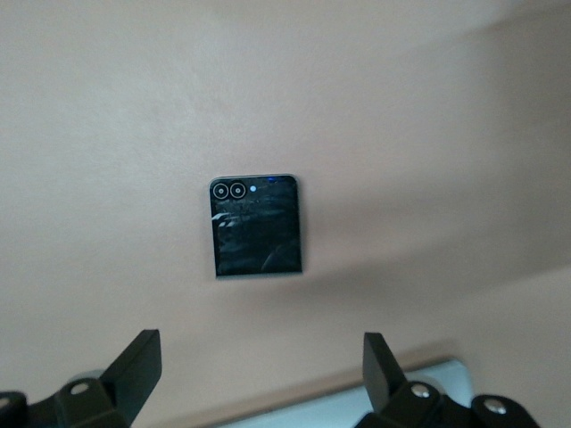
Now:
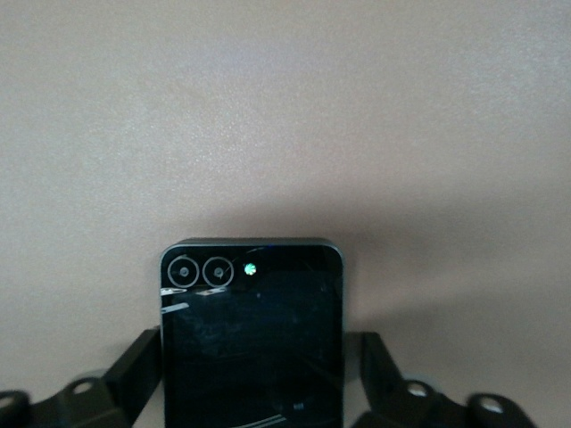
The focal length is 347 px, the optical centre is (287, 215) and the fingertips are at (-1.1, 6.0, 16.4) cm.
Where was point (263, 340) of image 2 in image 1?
[261, 223]
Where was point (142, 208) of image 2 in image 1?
[195, 162]
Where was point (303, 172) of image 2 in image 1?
[277, 140]
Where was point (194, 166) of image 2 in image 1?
[221, 139]
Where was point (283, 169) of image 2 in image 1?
[266, 139]
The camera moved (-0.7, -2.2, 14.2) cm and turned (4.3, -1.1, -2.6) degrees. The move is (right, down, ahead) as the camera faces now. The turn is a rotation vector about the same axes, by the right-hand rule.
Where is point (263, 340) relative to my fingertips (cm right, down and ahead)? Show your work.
In image 1: (261, 223)
Lens distortion: small
With the camera's turn undone = (261, 223) rotated by (-4.3, 1.1, 2.6) degrees = (267, 248)
Shift in y = 248 − 340 = -92 px
Pixels from centre = 248 − 215 = 33 px
Depth = (focal length × move down − pixels from centre × move ahead) ÷ shift = (347 × (-2.2) − 33 × 14.2) ÷ (-92) = (-763.4 − 468.6) ÷ (-92) = -1232 ÷ (-92) = 13.4 cm
Right of the camera = (x − centre x) × depth ÷ focal length = (263 − 287) × 13.4 ÷ 347 = -0.9 cm
Down from the camera = (y − centre y) × depth ÷ focal length = (340 − 215) × 13.4 ÷ 347 = 4.8 cm
Offset = (right, down, depth) − fingertips = (-0.9, 4.8, 13.4) − (-1.1, 6.0, 16.4) = (0.2, -1.2, -3.0) cm
Between the fingers? maybe
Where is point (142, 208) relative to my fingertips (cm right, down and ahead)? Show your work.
In image 1: (195, 162)
Lens distortion: small
With the camera's turn undone = (195, 162) rotated by (-4.3, 1.1, 2.6) degrees = (205, 185)
Shift in x = 205 − 142 = 63 px
Pixels from centre = 205 − 287 = -82 px
Depth = (focal length × move right − pixels from centre × move ahead) ÷ shift = (347 × (-0.7) − (-82) × 14.2) ÷ 63 = (-242.9 − (-1164.4)) ÷ 63 = 921.5 ÷ 63 = 14.6 cm
Right of the camera = (x − centre x) × depth ÷ focal length = (142 − 287) × 14.6 ÷ 347 = -6.1 cm
Down from the camera = (y − centre y) × depth ÷ focal length = (208 − 215) × 14.6 ÷ 347 = -0.3 cm
Offset = (right, down, depth) − fingertips = (-6.1, -0.3, 14.6) − (-1.1, 6.0, 16.4) = (-5.0, -6.3, -1.8) cm
Between the fingers? no
